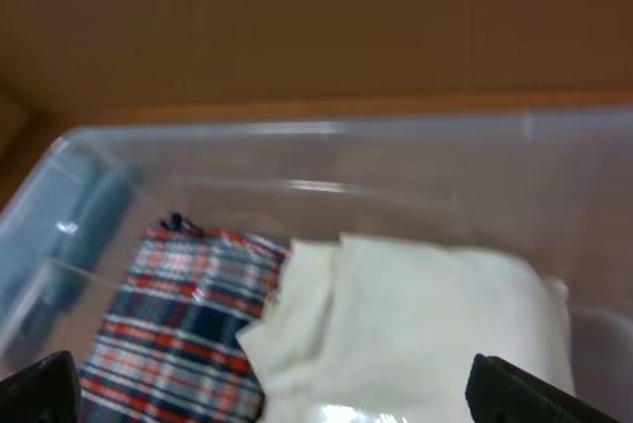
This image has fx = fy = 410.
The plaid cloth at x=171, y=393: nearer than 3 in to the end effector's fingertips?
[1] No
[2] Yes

[1]

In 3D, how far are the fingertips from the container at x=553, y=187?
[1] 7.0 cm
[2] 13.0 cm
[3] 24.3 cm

[2]

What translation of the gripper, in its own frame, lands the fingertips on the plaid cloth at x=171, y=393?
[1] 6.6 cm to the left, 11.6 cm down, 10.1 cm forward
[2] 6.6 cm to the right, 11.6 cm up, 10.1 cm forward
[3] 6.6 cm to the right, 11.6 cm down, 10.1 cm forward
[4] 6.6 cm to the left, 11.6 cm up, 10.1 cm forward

[1]

